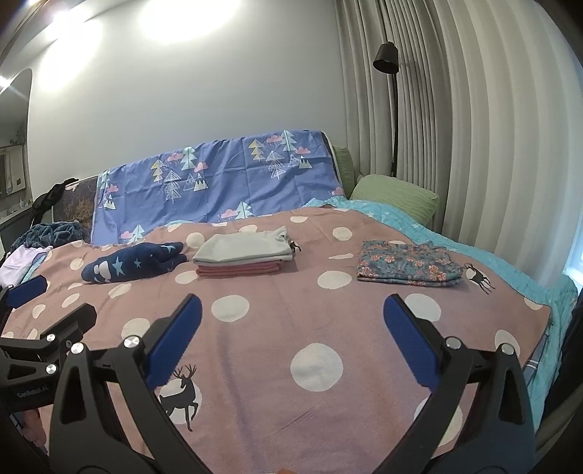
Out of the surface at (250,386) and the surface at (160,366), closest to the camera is the surface at (160,366).
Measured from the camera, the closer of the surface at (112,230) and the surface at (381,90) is the surface at (112,230).
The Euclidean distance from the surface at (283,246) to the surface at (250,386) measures 32.8 cm.
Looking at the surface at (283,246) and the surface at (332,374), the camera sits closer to the surface at (332,374).
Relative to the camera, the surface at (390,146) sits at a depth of 121.9 cm.
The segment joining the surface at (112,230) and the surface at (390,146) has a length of 167.9 cm.
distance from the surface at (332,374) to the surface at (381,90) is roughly 144.6 cm
